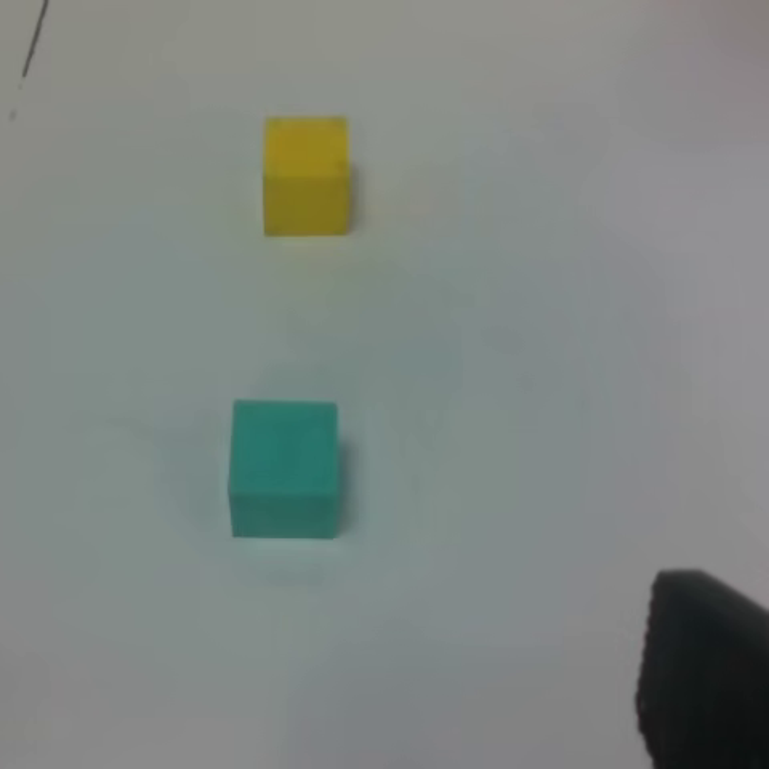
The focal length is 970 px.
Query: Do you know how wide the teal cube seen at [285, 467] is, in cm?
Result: Probably around 4 centimetres.
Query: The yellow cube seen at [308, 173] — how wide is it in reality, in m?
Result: My estimate is 0.04 metres.
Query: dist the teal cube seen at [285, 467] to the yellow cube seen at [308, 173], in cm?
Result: 15 centimetres
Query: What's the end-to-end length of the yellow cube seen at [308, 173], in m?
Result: I'd put the yellow cube seen at [308, 173] at 0.06 metres.
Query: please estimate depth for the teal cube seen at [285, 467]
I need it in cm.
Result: About 36 centimetres from the camera.
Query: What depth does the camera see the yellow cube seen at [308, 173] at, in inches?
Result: 18 inches, roughly.
